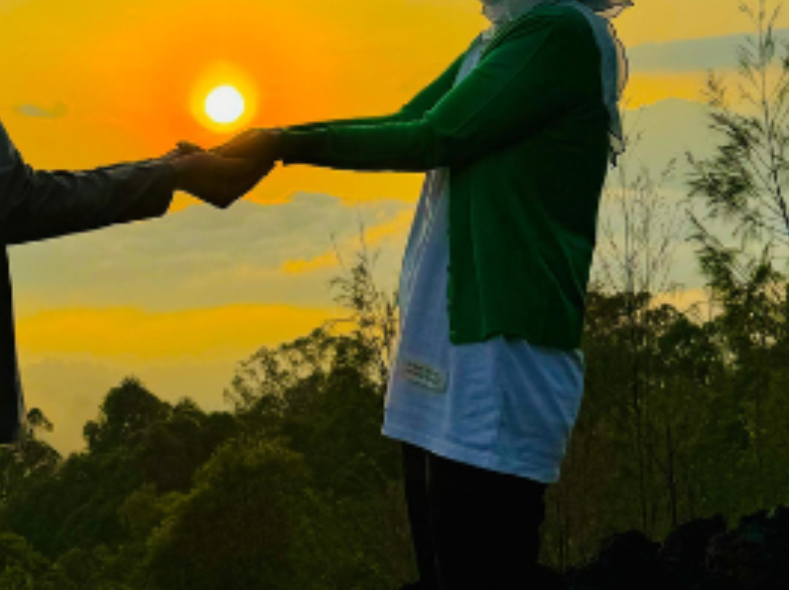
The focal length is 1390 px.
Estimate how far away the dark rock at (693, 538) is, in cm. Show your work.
Opposite edges: (721, 514), (686, 570)
Physical span ≈ 29.4 cm
Span in the image = √((721 − 686)² + (570 − 514)²) = 66 px
Depth = focal length × physical span ÷ span in the image = 1390 × 29.4 ÷ 66 = 619.2 cm
